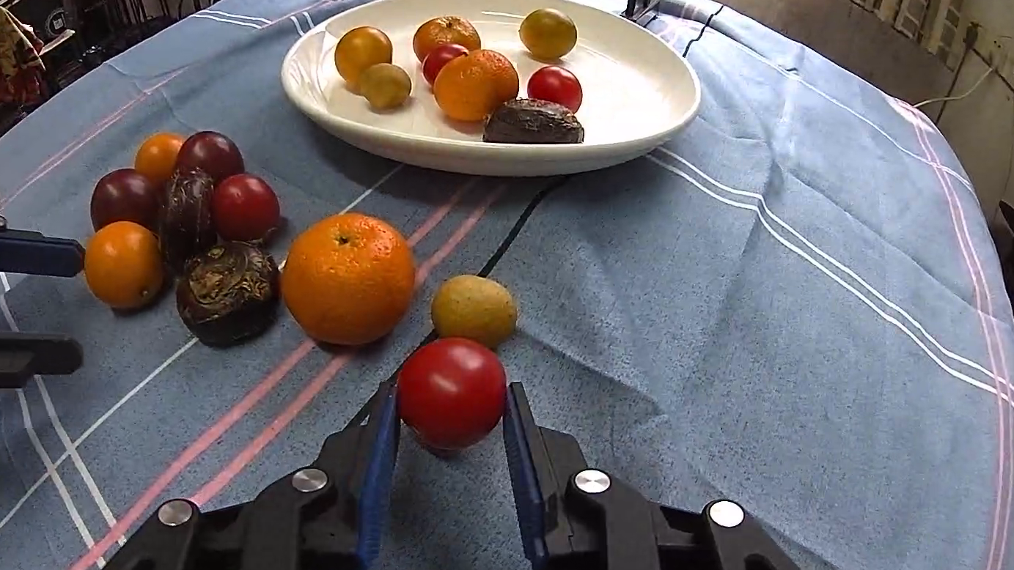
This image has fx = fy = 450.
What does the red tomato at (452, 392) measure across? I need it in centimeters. 2.8 centimeters
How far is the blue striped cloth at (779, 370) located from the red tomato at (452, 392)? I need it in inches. 5.3 inches
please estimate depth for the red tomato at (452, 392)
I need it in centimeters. 10.9 centimeters
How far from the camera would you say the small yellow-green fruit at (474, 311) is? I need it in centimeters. 14.1 centimeters
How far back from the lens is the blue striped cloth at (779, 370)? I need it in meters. 0.143 meters
